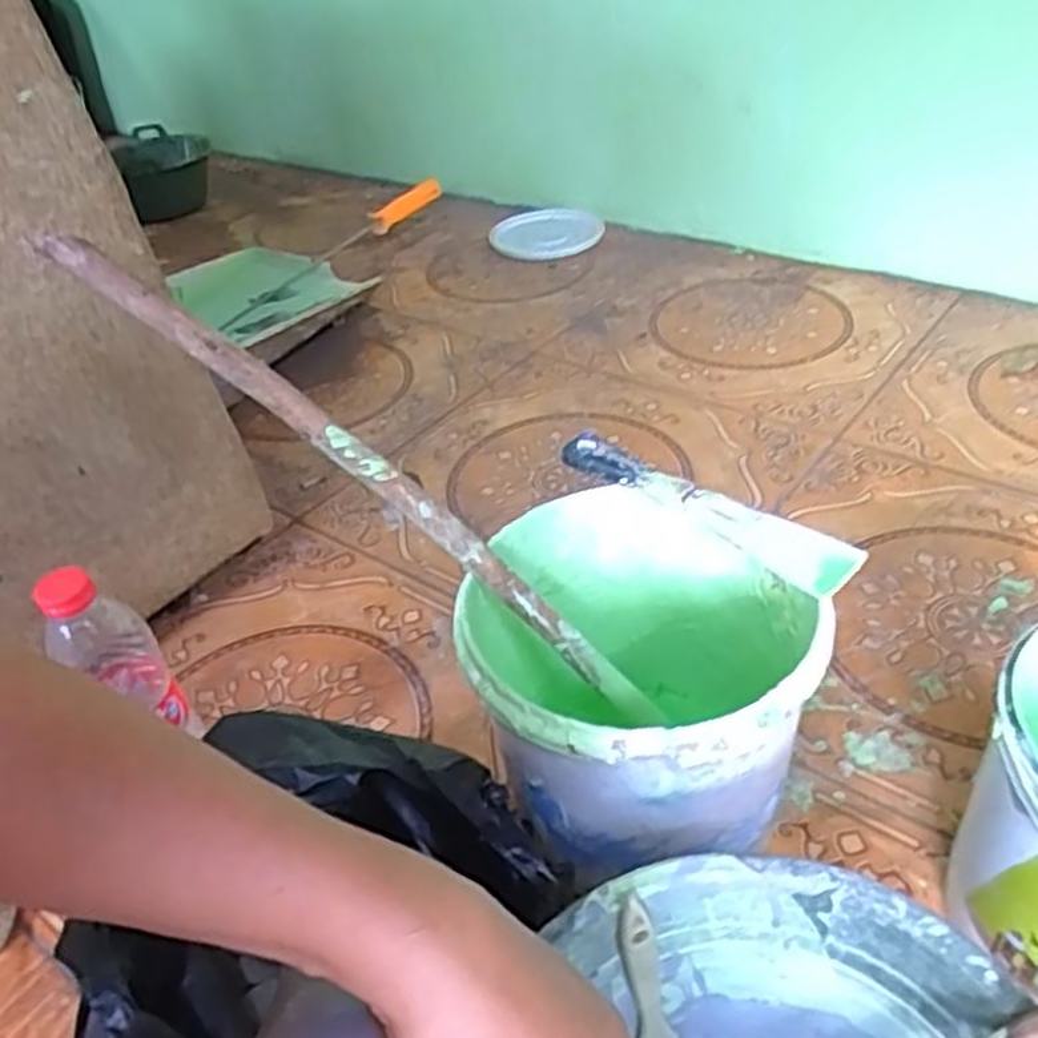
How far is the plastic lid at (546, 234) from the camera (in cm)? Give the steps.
Edge pixels: (489, 243), (604, 227)
Actual size across the line of sight ≈ 18.6 cm
Size in the image = √((604 − 489)² + (243 − 227)²) = 116 px
Focal length ≈ 940 px
Depth = focal length × actual size ÷ size in the image = 940 × 18.6 ÷ 116 = 150.7 cm
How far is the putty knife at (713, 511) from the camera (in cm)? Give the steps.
Edge pixels: (561, 449), (850, 578)
Actual size across the line of sight ≈ 19.8 cm
Size in the image = √((850 − 561)² + (578 − 449)²) = 316 px
Depth = focal length × actual size ÷ size in the image = 940 × 19.8 ÷ 316 = 58.9 cm
